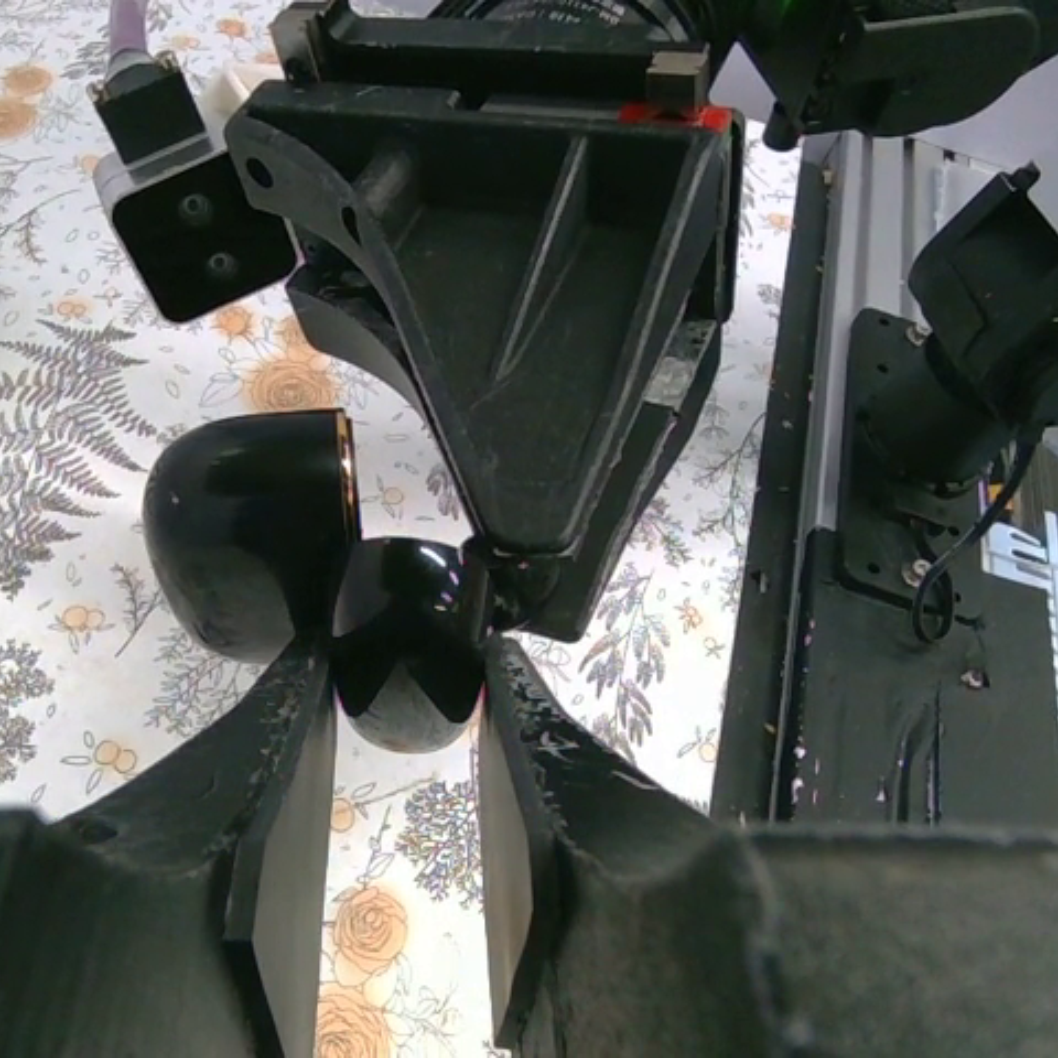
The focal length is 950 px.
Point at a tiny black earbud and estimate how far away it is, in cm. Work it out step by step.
Pixel: (247, 494)
Edge pixels: (148, 549), (358, 530)
Apparent span = √((358 − 148)² + (549 − 530)²) = 211 px
Actual span ≈ 3.0 cm
Depth = focal length × actual span / apparent span = 950 × 3.0 / 211 = 13.5 cm
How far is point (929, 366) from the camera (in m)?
0.450
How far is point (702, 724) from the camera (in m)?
0.403
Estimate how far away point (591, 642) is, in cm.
41.7
